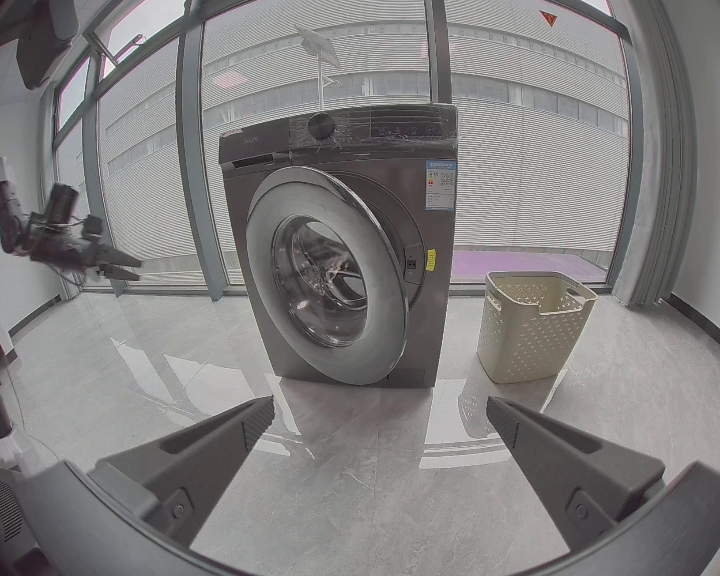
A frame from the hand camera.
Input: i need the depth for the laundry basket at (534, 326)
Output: It's 58.1 centimeters away.
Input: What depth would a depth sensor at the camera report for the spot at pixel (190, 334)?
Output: Approximately 111.1 centimeters.
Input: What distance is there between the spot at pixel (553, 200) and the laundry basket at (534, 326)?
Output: They're about 100.1 centimeters apart.
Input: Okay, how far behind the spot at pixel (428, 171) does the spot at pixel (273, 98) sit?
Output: I'd say 57.3 centimeters.
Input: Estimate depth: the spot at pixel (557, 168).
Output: 94.7 centimeters from the camera.
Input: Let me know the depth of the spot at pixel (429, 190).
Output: Looks like 46.4 centimeters.
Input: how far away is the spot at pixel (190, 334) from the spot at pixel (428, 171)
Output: That's roughly 138.6 centimeters.
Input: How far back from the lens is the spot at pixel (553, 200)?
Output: Depth: 103.6 centimeters.
